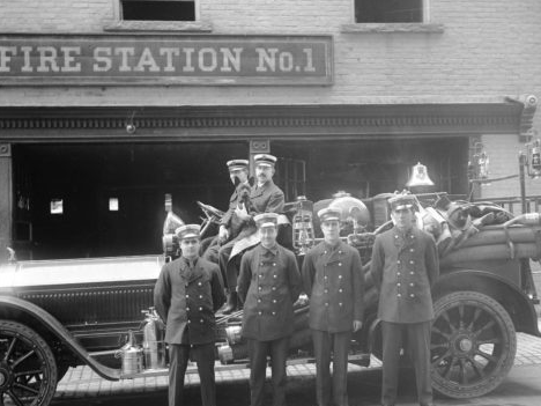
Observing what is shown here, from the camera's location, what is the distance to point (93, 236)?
13762mm

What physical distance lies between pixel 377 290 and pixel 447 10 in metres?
5.91

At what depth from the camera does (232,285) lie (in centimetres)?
640

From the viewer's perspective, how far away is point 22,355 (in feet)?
18.9

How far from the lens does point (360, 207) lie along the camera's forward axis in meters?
6.64

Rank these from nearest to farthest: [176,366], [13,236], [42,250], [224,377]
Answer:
[176,366]
[224,377]
[13,236]
[42,250]

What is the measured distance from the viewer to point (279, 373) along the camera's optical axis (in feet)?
19.0

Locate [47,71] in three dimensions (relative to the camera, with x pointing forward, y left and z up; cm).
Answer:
(952, 308, 182)

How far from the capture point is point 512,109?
10.3 meters

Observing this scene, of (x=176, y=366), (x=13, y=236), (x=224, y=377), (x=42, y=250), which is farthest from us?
(x=42, y=250)

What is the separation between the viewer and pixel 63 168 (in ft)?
39.6

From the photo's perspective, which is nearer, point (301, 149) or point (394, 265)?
point (394, 265)

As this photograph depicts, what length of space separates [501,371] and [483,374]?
15 centimetres

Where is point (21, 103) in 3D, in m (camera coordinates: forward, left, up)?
(9.45, 3.43, 1.37)

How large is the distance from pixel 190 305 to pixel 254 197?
1383 millimetres

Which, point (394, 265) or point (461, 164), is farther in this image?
point (461, 164)

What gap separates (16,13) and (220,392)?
6056 millimetres

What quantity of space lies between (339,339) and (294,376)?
187 cm

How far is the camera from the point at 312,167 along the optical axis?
40.4ft

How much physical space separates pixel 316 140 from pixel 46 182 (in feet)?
18.1

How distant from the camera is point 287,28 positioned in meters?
10.1

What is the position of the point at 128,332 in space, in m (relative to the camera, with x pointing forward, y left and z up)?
(6.07, 1.26, -1.15)

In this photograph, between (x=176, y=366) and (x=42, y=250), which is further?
(x=42, y=250)
